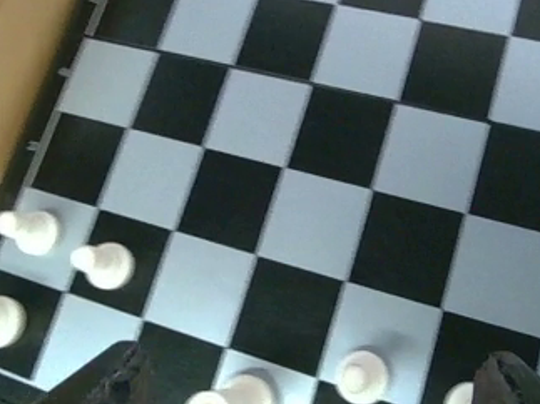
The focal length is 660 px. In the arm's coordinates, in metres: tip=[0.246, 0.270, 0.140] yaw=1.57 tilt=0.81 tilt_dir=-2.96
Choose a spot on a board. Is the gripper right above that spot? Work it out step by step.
Board: pixel (447, 90)
Going straight down, the gripper lands at: (392, 369)
Error right in the picture ≈ 0.023 m
Error up in the picture ≈ 0.091 m
Picture right, in the arm's axes = (cos(yaw), sin(yaw)) = (cos(1.57), sin(1.57)) = (0.001, 1.000)
Picture up, in the arm's axes = (-sin(yaw), cos(yaw)) = (-1.000, 0.001)
Move = error right × picture right + error up × picture up = 0.023 × (0.001, 1.000) + 0.091 × (-1.000, 0.001) = (-0.091, 0.023) m
Target = tip + move = (0.246, 0.270) + (-0.091, 0.023) = (0.155, 0.293) m
Distance to move = √((-0.091)² + 0.023²) = 0.094 m
Lined up (within 0.02 m)? 0.094 ≥ 0.02, so no
